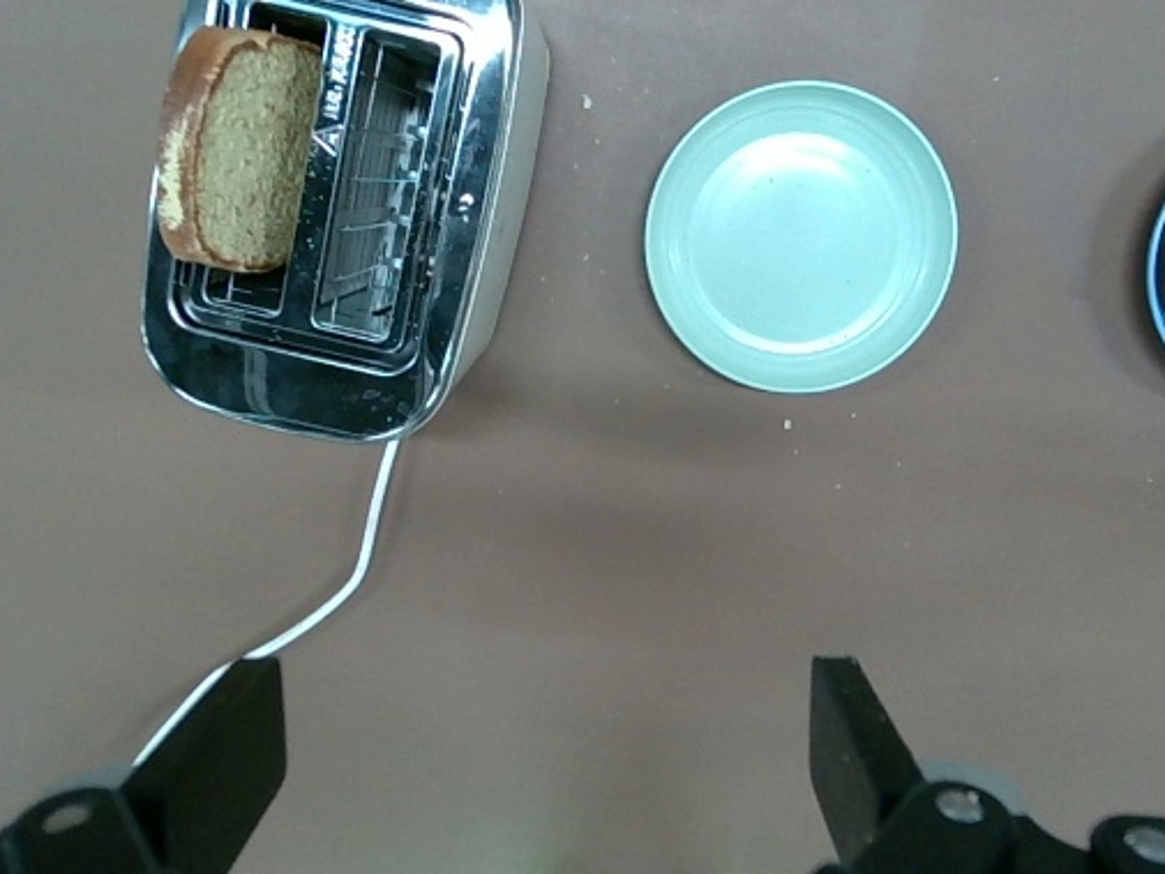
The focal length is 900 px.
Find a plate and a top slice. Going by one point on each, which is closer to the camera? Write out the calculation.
Plate: pixel (801, 217), depth ≈ 58.4 cm
Top slice: pixel (238, 109), depth ≈ 37.2 cm
Compare the depths: 37.2 < 58.4
Answer: top slice
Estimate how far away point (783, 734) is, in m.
0.655
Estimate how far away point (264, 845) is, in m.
0.674
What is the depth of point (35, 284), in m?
0.600
